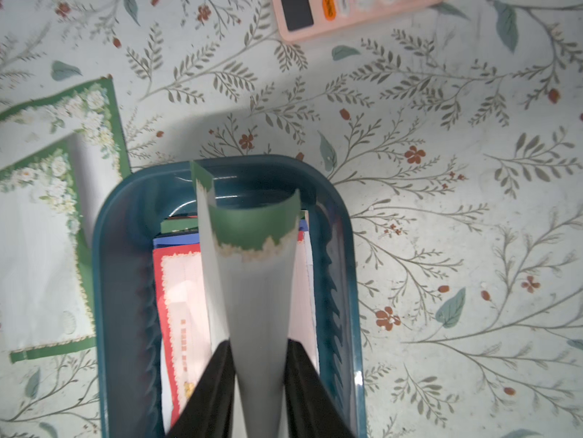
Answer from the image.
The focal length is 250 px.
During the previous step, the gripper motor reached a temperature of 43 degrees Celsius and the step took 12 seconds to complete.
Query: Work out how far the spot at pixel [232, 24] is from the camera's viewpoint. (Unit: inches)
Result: 8.2 in
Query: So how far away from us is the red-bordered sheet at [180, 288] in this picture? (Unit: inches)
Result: 7.6 in
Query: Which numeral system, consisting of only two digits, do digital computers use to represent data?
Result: The binary system
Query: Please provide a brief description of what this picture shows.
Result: A gripper with dark fingers is positioned above a dark teal bin containing sheets, on a white surface with a floral pattern, with green-bordered sheets to the left and part of a pink object at the top.
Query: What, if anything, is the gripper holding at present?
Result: The gripper is holding a curved white sheet with a green edge.
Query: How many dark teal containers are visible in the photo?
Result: One
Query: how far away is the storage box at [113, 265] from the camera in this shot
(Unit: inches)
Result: 6.2 in
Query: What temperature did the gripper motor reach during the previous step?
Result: 43 degrees Celsius
